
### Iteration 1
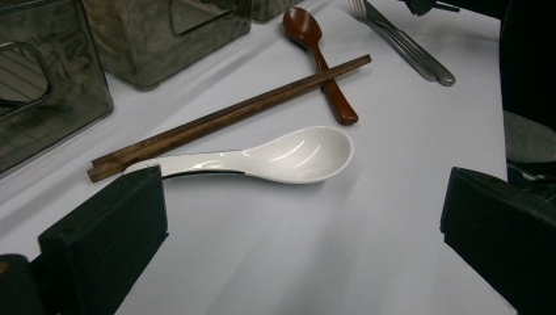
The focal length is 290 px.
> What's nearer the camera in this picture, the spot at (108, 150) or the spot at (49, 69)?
It's the spot at (49, 69).
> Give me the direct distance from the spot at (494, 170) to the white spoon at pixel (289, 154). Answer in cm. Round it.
16 cm or so.
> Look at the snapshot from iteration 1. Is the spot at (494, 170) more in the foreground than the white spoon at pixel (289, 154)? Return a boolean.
False
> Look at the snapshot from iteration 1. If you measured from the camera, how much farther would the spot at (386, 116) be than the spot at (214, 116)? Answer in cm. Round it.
Just about 5 cm.

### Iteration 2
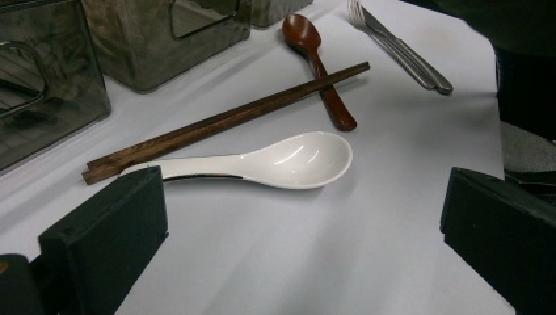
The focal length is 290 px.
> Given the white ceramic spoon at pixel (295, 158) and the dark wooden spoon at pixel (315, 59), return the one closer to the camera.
I'd say the white ceramic spoon.
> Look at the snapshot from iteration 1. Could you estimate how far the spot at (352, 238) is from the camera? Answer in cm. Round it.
Around 16 cm.
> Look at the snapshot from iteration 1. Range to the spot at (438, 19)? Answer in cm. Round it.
About 42 cm from the camera.

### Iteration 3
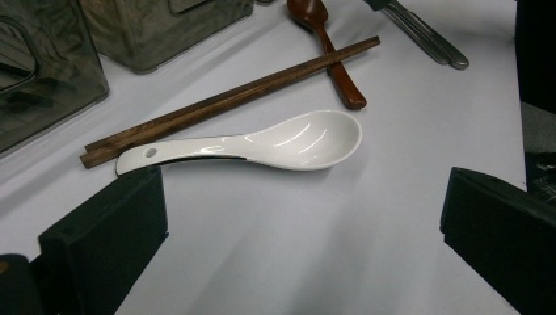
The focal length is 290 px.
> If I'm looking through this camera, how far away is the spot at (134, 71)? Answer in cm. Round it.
I'd estimate 21 cm.
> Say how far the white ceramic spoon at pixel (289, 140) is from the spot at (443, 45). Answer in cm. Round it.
Roughly 23 cm.
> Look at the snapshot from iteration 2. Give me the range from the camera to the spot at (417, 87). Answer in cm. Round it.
About 29 cm.
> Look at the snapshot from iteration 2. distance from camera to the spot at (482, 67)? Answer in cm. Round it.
Looks like 35 cm.

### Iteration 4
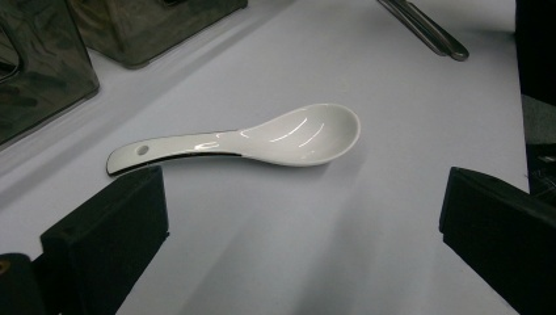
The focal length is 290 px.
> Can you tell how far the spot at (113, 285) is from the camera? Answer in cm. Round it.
About 7 cm from the camera.
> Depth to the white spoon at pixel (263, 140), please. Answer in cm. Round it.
Roughly 16 cm from the viewpoint.
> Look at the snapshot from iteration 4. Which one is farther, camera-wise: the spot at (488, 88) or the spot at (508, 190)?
Looks like the spot at (488, 88).
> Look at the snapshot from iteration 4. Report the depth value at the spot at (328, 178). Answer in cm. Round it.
I'd say 16 cm.
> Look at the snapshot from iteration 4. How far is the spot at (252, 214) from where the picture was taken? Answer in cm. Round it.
14 cm.
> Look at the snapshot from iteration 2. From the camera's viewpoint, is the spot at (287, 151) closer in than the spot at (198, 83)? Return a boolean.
True
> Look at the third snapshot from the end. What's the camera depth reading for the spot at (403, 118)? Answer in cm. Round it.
25 cm or so.
